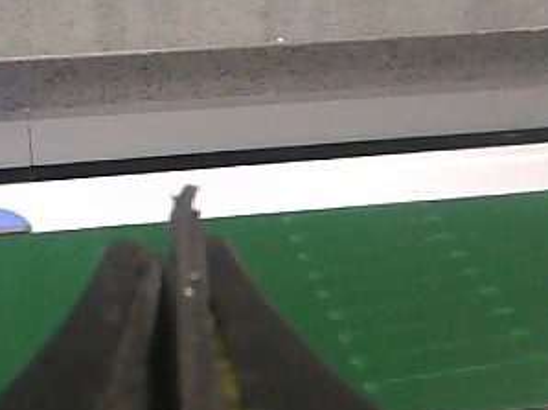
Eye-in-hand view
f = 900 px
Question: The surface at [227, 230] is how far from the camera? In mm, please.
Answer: 453 millimeters

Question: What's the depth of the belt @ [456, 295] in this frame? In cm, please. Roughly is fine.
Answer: 42 centimeters

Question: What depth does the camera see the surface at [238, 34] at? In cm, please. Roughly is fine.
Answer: 60 centimeters

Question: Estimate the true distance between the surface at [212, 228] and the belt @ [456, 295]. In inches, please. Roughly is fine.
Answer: 5 inches

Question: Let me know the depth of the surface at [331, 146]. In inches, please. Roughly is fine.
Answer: 26 inches

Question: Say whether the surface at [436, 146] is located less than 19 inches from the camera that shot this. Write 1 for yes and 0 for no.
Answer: 0

